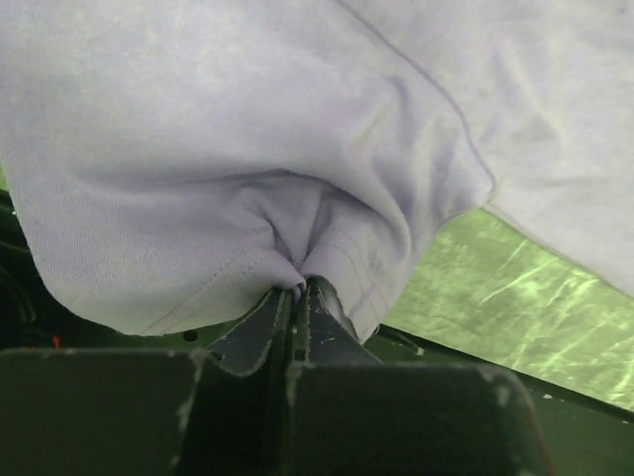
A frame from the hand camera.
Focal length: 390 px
Looking from the camera, how much further away is the spot at pixel 544,236 than the spot at pixel 89,125? Give it in centimetres. 5.8 centimetres
Looking from the camera, how much further away is the spot at pixel 596,131 than the spot at pixel 98,68? Give it in centimetres. 4.5 centimetres
Between the spot at pixel 532,49 and the spot at pixel 98,68, what's the distance? Give it in centimetres. 17.0 centimetres
Is the separation between the spot at pixel 461,114 and the camera under 8.9 centimetres? True or false? False
How far apart, point to point, are the spot at pixel 244,297 and the spot at pixel 544,236? Give it in centimetres. 15.4 centimetres
How far off is the spot at pixel 244,297 from whoever took this picture? Give it in centimetres. 15.2 centimetres
